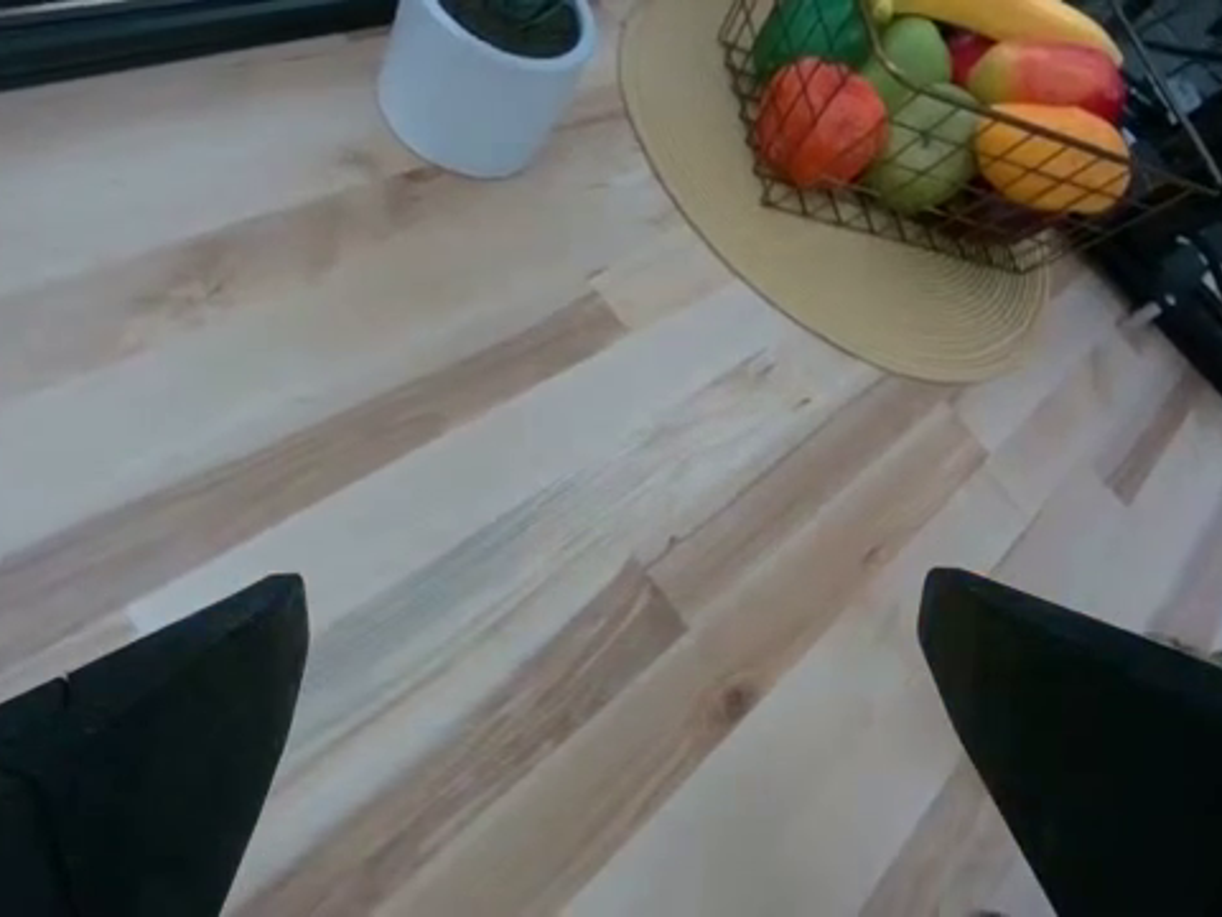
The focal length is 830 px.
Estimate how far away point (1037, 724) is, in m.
0.085
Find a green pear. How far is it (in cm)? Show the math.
Pixel: (920, 174)
Edges: (889, 129), (972, 173)
Size in the image = sqrt((972 - 889)^2 + (173 - 129)^2) = 94 px
Physical size ≈ 6.3 cm
Depth = focal length * physical size / size in the image = 830 * 6.3 / 94 = 55.6 cm
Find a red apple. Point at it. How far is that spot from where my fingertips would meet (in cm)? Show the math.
Where the fingertips would meet: pixel (616, 611), depth ≈ 11.0 cm
Red apple: pixel (1027, 72), depth ≈ 50.9 cm
Forward = object depth - fingertip depth = 50.9 - 11.0 = 39.9 cm
Right of the fingertips ≈ 29.4 cm
Down from the fingertips ≈ -26.5 cm
Straight-line distance = sqrt(forward^2 + right^2 + down^2) = sqrt(39.9^2 + 29.4^2 + (-26.5)^2) = 56.2 cm
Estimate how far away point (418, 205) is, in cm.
41.2
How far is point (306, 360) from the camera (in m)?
0.350
